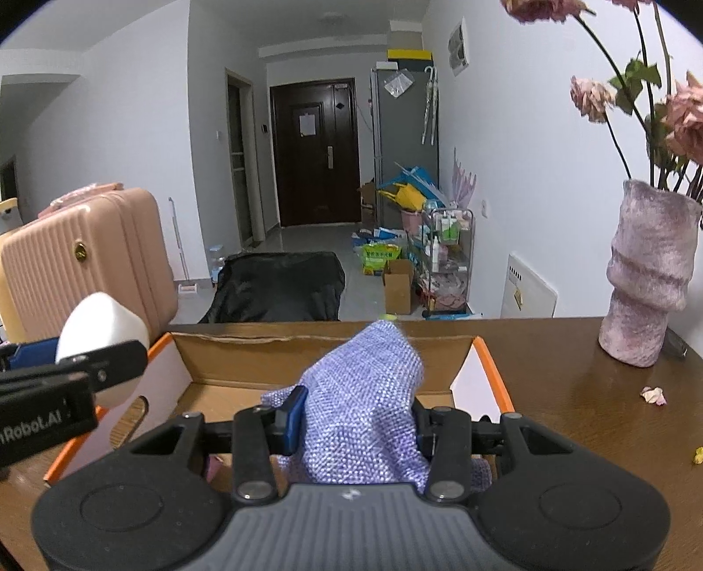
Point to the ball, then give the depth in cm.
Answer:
(99, 338), 12.1 cm

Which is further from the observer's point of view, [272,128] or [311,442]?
[272,128]

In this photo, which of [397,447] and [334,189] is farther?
[334,189]

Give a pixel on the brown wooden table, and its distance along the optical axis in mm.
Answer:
(585, 395), 296 mm

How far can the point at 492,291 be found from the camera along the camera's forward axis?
153.3cm

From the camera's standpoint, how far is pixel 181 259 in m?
2.563

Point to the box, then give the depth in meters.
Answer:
[246,352], 0.327 meters

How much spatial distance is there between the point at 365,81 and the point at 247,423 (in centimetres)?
475.7

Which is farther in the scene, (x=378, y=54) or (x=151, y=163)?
(x=378, y=54)

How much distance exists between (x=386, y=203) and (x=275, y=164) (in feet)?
7.835

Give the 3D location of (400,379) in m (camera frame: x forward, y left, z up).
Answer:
(0.117, -0.017, -0.023)

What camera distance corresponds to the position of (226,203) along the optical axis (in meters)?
2.940

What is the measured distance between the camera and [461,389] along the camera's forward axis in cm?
29.9

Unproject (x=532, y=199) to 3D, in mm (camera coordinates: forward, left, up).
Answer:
(1031, -670, 439)

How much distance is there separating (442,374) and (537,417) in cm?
11.2

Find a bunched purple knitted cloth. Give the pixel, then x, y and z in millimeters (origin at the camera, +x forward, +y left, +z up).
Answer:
(365, 400), at (107, -4, -28)

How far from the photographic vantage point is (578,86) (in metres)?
0.257

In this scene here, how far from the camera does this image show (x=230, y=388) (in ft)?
1.140

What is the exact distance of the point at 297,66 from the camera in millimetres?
3457

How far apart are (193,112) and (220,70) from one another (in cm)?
80.6

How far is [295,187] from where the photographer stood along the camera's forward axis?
172.08 inches
